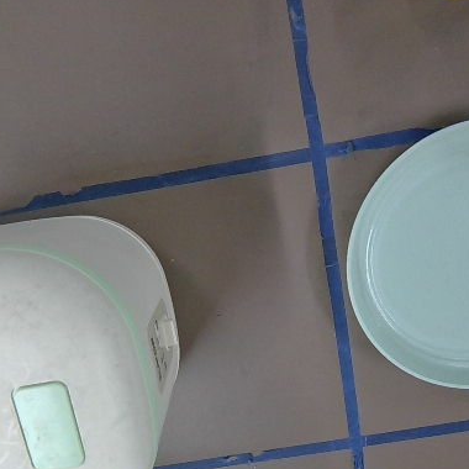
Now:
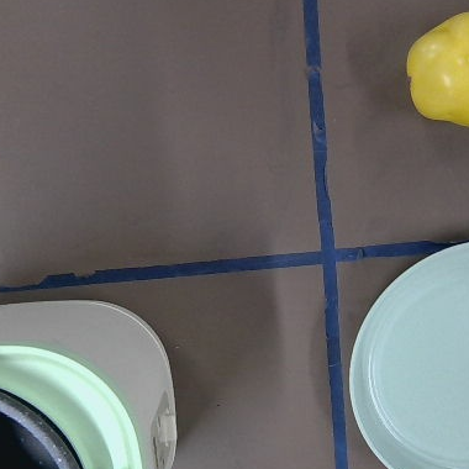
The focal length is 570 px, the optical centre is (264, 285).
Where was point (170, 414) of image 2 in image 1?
[169, 319]
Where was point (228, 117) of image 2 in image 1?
[201, 12]
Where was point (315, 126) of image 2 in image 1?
[293, 13]
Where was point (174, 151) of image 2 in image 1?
[148, 53]
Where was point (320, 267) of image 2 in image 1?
[309, 164]
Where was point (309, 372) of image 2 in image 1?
[307, 274]
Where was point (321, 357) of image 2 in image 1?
[318, 258]
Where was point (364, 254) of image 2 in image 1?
[354, 148]
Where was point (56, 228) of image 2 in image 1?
[36, 147]
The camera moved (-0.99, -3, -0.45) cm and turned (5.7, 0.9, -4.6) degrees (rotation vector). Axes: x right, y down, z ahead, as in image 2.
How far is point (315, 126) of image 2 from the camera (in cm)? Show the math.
In image 1: (293, 13)
Lens distortion: small
Without the rotation = (293, 13) rotated by (-5.7, -0.9, 4.6) degrees = (302, 82)
Shift in y = 82 - 126 = -44 px
Pixels from centre = 82 - 285 = -203 px
Depth = (focal length * move down - pixels from centre * move ahead) / shift = (570 * (-3) - (-203) * (-0.45)) / (-44) = (-1710 - 91.35) / (-44) = -1801.35 / (-44) = 40.9 cm
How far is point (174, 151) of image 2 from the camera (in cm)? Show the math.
In image 1: (148, 53)
Lens distortion: small
Without the rotation = (148, 53) rotated by (-5.7, -0.9, 4.6) degrees = (159, 108)
Shift in y = 108 - 151 = -43 px
Pixels from centre = 108 - 285 = -177 px
Depth = (focal length * move down - pixels from centre * move ahead) / shift = (570 * (-3) - (-177) * (-0.45)) / (-43) = (-1710 - 79.65) / (-43) = -1789.65 / (-43) = 41.6 cm
